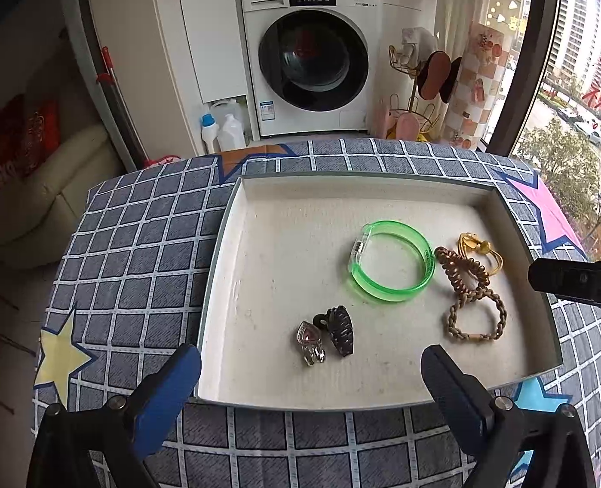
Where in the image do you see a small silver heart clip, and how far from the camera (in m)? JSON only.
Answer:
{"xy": [310, 342], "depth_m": 0.182}

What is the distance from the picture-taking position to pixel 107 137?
901 millimetres

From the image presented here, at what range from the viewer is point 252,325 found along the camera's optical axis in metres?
0.200

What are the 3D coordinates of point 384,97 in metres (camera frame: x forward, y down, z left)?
(1.180, -0.774, -0.425)

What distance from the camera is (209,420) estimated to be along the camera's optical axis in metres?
0.157

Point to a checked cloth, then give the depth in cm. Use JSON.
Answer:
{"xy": [136, 269], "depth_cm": 24.4}

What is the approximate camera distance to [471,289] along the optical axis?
0.664 feet

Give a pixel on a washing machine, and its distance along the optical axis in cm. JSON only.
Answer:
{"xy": [313, 58], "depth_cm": 92.5}

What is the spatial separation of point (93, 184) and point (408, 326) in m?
1.225

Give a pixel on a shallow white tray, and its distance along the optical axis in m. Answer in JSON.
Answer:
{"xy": [231, 277], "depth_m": 0.226}

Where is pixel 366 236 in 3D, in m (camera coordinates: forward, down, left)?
(0.228, -0.007, -0.058)

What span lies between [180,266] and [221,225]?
6.5 cm

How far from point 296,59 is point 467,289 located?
114.5cm

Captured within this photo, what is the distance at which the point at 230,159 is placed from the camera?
1.099ft

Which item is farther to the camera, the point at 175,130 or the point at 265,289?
the point at 175,130

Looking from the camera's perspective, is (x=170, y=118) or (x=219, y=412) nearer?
(x=219, y=412)

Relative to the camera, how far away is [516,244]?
207mm

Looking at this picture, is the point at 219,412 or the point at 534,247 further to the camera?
the point at 534,247

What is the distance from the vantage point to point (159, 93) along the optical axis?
2.580 feet

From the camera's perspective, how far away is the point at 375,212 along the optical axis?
26.5 cm

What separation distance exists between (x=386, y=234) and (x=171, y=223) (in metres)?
0.233
